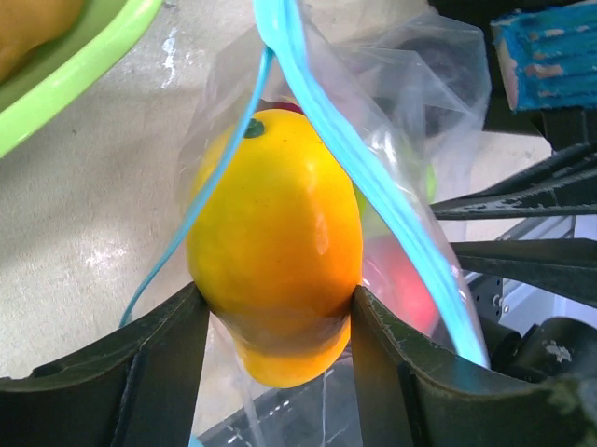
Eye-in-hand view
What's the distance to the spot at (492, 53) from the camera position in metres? 0.268m
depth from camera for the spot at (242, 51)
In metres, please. 0.217m
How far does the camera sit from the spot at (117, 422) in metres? 0.071m
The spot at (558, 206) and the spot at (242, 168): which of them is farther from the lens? The spot at (558, 206)
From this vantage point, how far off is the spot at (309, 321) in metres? 0.130m
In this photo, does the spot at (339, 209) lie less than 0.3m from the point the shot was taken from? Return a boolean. True
